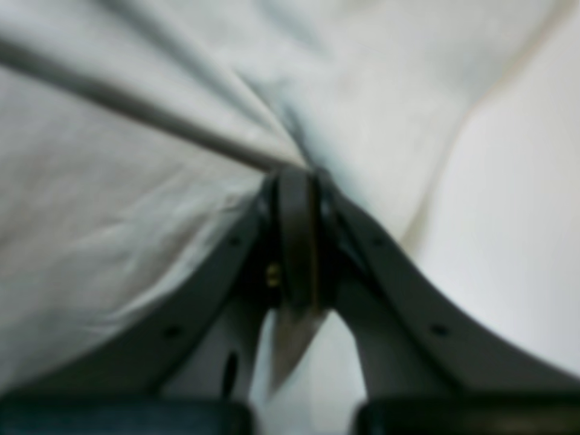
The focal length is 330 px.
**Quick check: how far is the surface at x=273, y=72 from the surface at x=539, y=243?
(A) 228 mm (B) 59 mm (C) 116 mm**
C

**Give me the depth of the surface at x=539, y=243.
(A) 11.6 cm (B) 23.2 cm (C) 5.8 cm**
A

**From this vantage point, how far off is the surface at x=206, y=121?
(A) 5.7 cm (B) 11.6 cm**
B

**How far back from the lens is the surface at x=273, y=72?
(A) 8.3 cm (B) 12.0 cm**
B

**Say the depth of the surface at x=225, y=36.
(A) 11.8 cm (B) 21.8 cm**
A

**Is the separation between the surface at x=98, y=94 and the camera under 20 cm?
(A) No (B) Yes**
B

